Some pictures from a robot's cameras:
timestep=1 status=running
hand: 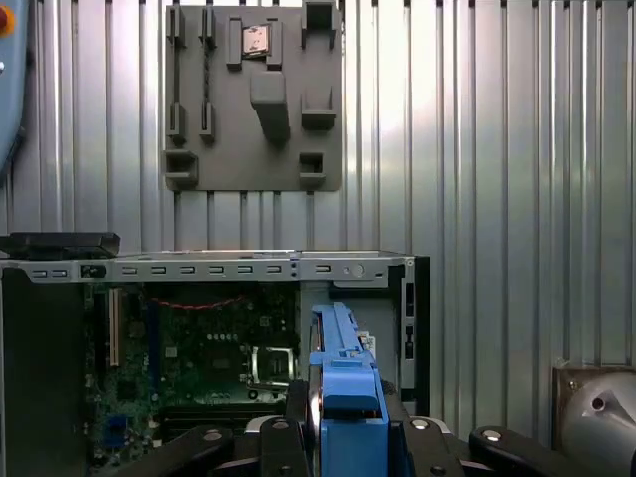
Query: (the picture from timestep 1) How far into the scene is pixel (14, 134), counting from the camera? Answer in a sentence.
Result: I'd estimate 44.0 cm.
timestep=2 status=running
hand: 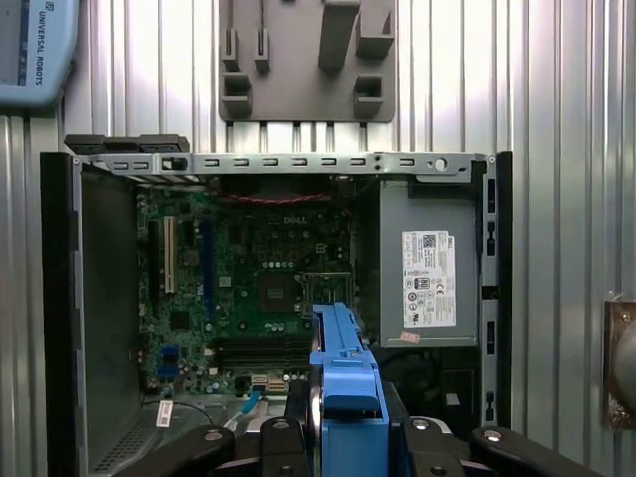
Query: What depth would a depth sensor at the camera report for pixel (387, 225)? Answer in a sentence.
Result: It's 31.8 cm away.
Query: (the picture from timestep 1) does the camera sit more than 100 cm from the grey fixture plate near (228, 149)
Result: No.
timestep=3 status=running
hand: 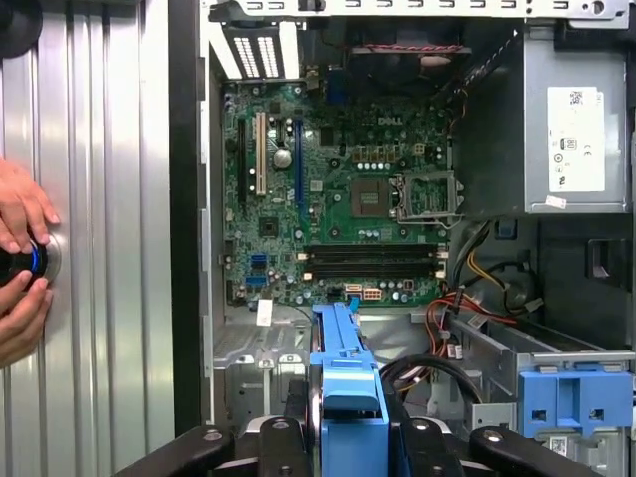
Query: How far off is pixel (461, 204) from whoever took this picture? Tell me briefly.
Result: 41.2 cm from the camera.
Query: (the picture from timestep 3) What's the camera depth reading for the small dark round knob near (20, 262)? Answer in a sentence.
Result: It's 40.2 cm away.
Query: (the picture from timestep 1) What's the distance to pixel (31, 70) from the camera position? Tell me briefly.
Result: Looks like 46.9 cm.
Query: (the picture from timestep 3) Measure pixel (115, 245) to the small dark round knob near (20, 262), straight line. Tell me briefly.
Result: Straight line: 9.0 cm.
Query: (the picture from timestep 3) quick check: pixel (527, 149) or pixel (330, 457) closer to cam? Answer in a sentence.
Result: That would be pixel (330, 457).
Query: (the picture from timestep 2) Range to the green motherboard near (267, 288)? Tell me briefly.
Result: 45.5 cm, roughly.
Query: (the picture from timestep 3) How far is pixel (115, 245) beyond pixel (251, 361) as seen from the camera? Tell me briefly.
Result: About 15.4 cm.
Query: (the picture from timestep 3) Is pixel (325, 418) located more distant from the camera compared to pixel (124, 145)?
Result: No.
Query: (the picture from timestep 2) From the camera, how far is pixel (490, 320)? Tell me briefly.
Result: 31.0 cm or so.
